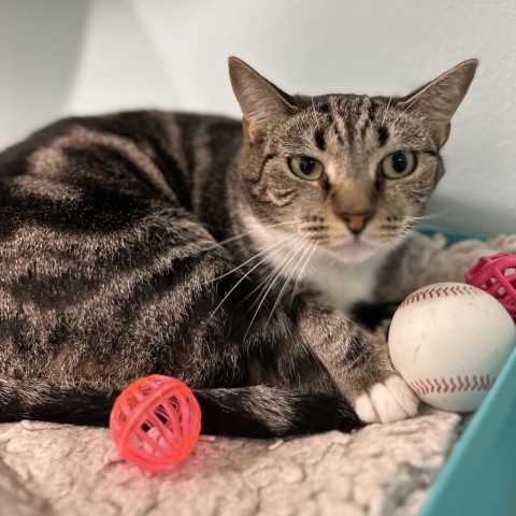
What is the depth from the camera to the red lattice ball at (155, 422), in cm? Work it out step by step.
Opposite edges: (155, 374), (155, 471)
Real size across the line of sight: about 5.5 cm
Size in the image = 471 - 374 = 97 px
Focal length: about 550 px
Depth = focal length * real size / size in the image = 550 * 5.5 / 97 = 31.2 cm
